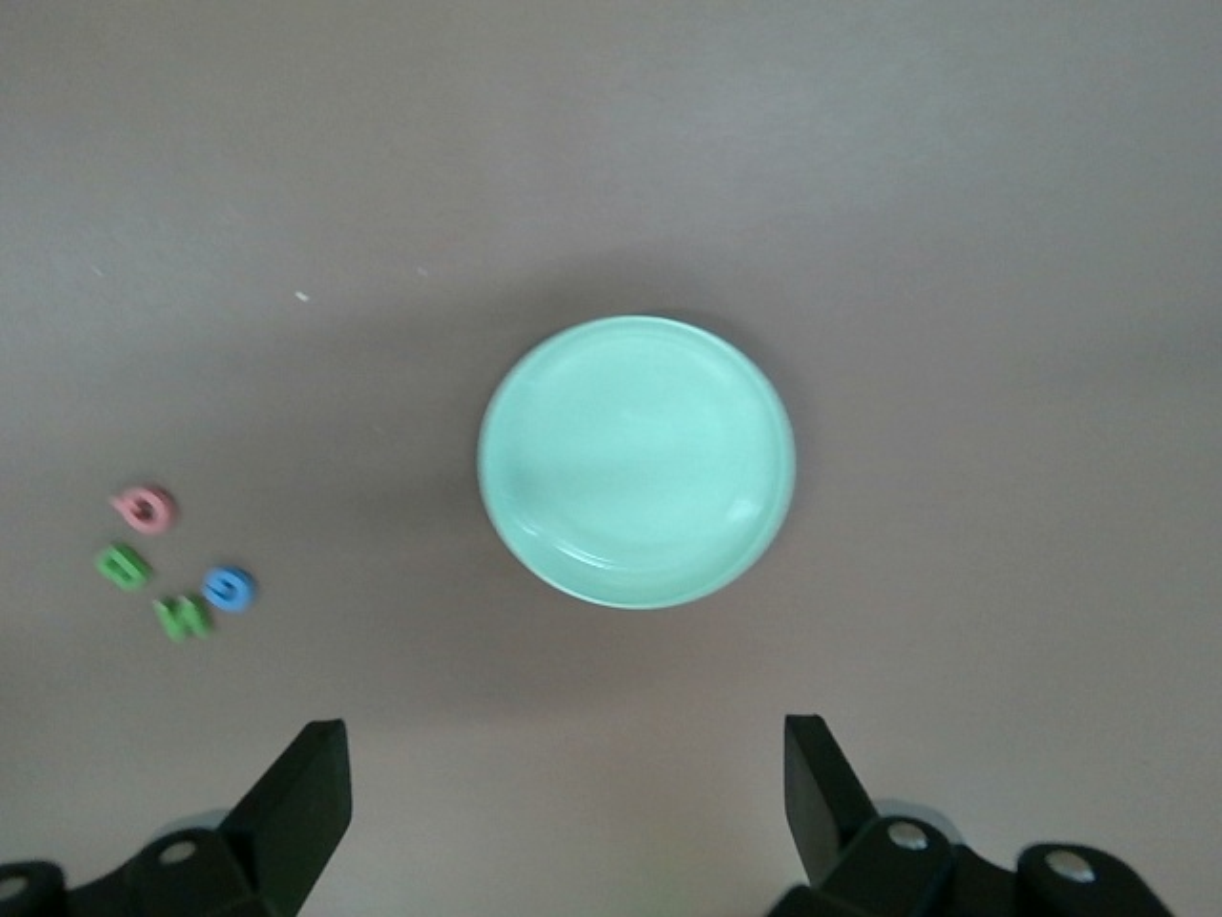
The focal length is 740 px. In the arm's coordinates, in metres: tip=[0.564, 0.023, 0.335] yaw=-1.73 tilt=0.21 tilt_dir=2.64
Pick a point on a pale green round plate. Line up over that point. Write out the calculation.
Pale green round plate: pixel (638, 440)
Spot straight below the gripper: (629, 396)
Error right in the picture ≈ 0.006 m
Error up in the picture ≈ -0.030 m
Picture right, in the arm's axes = (cos(yaw), sin(yaw)) = (cos(-1.73), sin(-1.73)) = (-0.159, -0.987)
Picture up, in the arm's axes = (-sin(yaw), cos(yaw)) = (0.987, -0.159)
Move = error right × picture right + error up × picture up = 0.006 × (-0.159, -0.987) + (-0.030) × (0.987, -0.159) = (-0.031, -0.001) m
Target = tip + move = (0.564, 0.023) + (-0.031, -0.001) = (0.533, 0.022) m
Distance to move = √((-0.031)² + (-0.001)²) = 0.031 m
Already lined up (within 0.02 m)? 0.031 ≥ 0.02, so no
